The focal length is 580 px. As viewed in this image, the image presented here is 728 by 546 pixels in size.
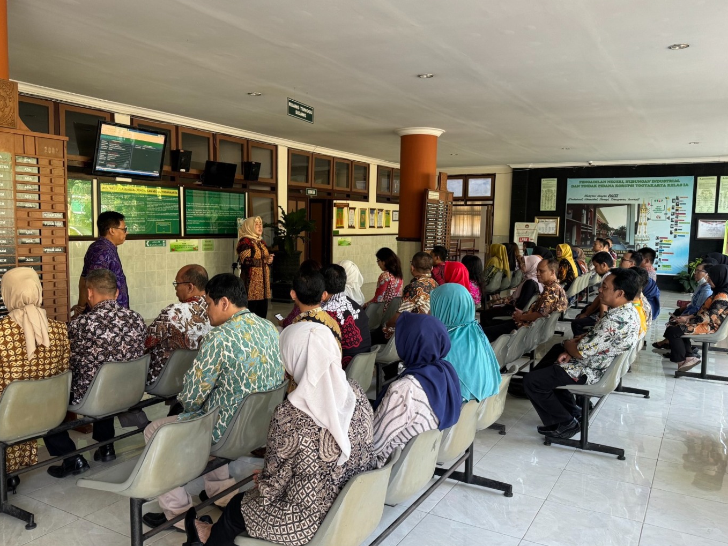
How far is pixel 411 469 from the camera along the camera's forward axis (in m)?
2.21

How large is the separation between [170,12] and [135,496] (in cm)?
324

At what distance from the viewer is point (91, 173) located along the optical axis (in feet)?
22.6

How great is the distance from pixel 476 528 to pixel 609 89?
504 cm

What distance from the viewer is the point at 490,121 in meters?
8.18

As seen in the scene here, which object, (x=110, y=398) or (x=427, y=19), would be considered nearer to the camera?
(x=110, y=398)

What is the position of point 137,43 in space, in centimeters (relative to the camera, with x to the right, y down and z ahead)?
(-184, -186, 465)

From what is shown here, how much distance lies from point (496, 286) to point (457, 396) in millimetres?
6463

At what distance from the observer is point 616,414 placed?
443 centimetres

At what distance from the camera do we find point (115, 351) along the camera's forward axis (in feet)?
10.2

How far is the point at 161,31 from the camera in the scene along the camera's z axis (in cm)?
434

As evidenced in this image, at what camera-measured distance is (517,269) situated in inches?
395

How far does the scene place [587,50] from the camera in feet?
15.4

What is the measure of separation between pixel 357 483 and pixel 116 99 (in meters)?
6.61

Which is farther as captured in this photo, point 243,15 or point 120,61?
point 120,61

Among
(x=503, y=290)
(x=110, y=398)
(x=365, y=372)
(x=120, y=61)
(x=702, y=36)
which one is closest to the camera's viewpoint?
(x=110, y=398)

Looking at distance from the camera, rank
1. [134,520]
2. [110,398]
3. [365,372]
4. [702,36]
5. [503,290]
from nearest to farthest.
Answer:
1. [134,520]
2. [110,398]
3. [365,372]
4. [702,36]
5. [503,290]

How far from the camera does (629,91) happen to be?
624 centimetres

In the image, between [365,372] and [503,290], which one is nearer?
[365,372]

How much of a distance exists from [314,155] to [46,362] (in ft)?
28.2

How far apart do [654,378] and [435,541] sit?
3.78 m

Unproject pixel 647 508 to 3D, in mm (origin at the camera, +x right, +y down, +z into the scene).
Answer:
(1449, 1202, 2966)

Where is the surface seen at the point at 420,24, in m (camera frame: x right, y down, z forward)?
(0.40, -1.78, 4.14)
